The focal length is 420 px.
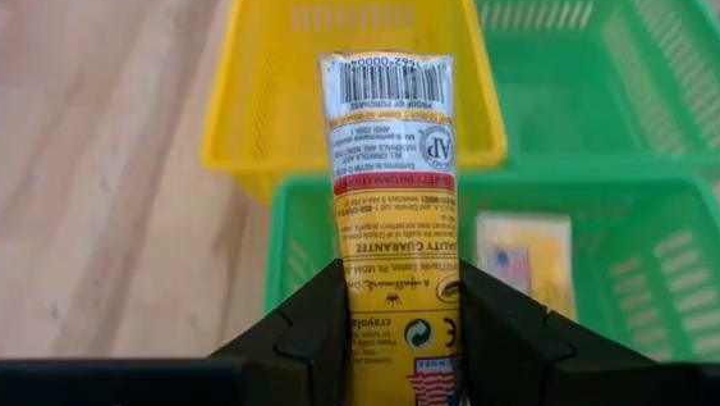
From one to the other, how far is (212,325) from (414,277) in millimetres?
124

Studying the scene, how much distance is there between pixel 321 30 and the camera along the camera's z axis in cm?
25.6

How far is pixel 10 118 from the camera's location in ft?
0.764

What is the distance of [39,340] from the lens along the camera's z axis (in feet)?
0.566

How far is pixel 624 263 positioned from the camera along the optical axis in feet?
0.571

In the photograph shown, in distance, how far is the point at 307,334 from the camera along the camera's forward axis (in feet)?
0.213

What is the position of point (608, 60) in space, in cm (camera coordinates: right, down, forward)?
(14.8, -8.5, 25.0)

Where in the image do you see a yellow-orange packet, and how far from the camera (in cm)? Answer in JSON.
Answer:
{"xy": [394, 238], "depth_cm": 8.6}

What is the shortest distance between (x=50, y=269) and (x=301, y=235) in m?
0.129

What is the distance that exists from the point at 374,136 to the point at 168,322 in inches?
5.51

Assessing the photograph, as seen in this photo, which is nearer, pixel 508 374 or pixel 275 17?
pixel 508 374

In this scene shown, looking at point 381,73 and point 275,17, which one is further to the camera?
point 275,17

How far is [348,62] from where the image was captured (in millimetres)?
90

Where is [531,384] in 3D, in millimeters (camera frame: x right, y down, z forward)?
(26, 27, 62)

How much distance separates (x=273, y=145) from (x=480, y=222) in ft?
0.390

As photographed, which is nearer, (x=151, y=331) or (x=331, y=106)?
(x=331, y=106)

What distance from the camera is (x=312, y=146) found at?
0.223 metres

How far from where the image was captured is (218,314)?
0.588ft
